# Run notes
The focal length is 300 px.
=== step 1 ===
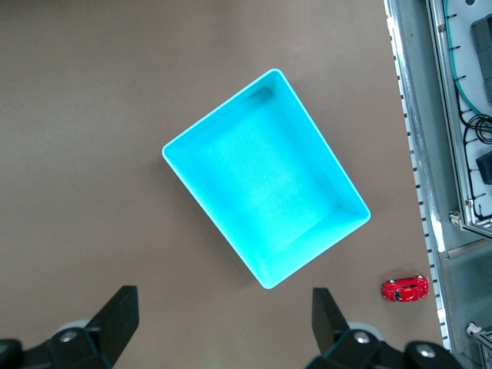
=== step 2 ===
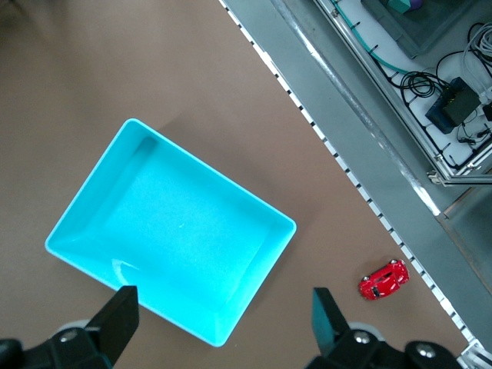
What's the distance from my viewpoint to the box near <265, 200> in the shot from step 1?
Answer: 625 mm, roughly.
